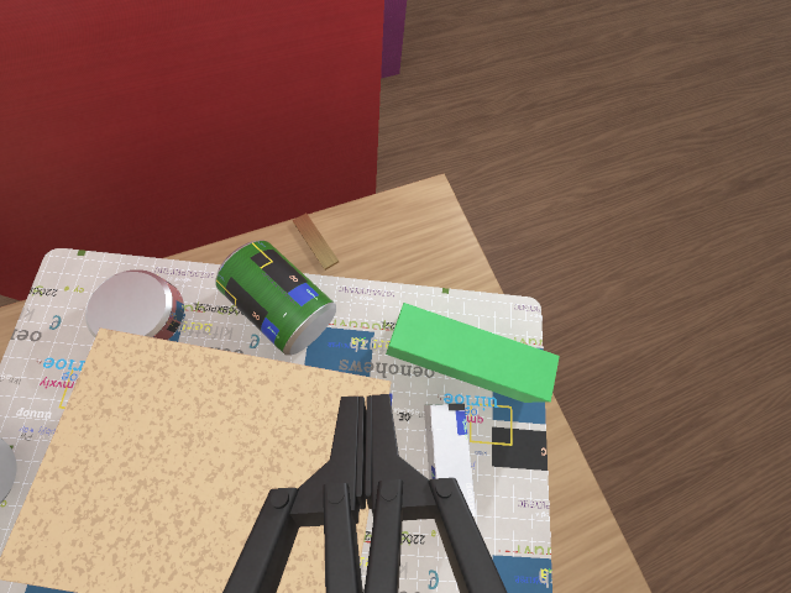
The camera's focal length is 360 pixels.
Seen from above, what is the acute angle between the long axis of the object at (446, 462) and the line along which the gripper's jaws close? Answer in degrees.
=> 90
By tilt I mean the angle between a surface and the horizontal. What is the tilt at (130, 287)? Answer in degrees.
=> 0
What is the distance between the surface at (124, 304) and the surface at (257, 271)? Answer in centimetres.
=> 15.1
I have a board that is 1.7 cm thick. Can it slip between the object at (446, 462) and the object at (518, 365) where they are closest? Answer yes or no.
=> yes
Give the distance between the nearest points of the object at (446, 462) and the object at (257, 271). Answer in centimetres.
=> 14.0
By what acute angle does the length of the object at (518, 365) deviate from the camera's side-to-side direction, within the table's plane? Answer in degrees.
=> 18
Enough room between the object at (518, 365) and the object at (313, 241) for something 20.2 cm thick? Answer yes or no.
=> no
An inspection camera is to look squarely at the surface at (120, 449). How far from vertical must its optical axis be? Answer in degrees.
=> 0
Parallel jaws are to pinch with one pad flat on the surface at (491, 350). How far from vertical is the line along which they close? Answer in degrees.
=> 0
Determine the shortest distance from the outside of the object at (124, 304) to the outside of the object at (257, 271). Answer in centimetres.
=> 5.0
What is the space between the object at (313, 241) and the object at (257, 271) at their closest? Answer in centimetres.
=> 3.4
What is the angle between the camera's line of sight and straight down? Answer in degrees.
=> 17
